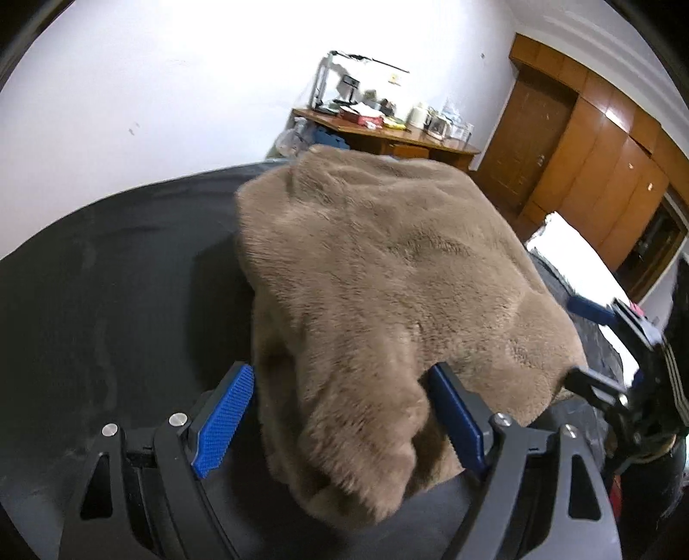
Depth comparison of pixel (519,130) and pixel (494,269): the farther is pixel (519,130).
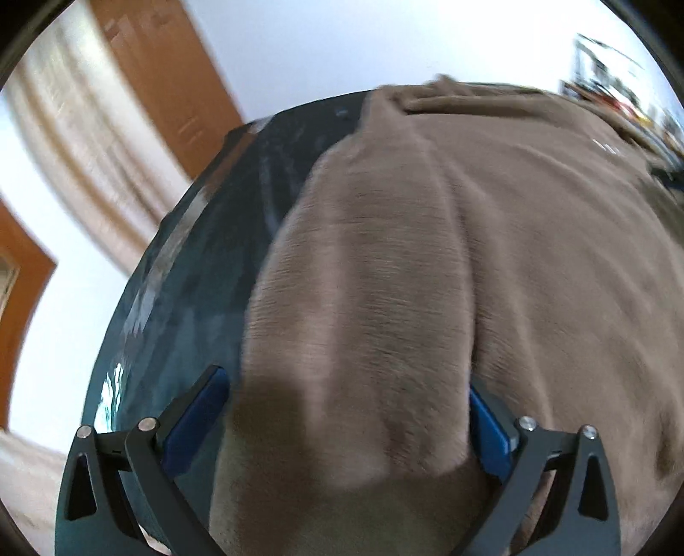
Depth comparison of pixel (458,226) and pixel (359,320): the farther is pixel (458,226).
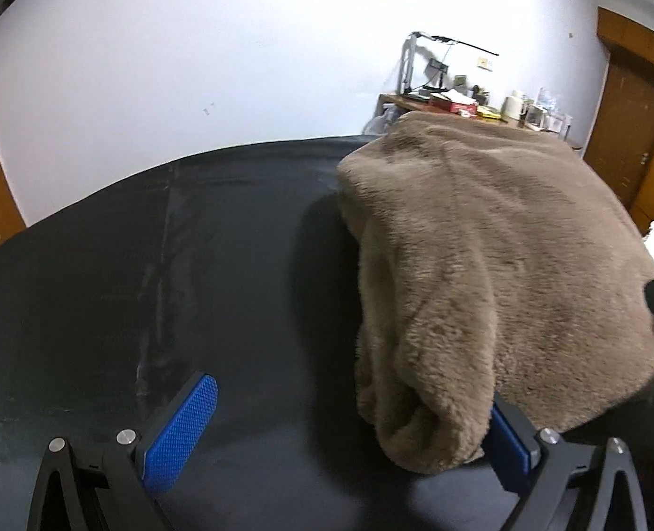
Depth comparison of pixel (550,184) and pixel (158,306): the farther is pixel (158,306).
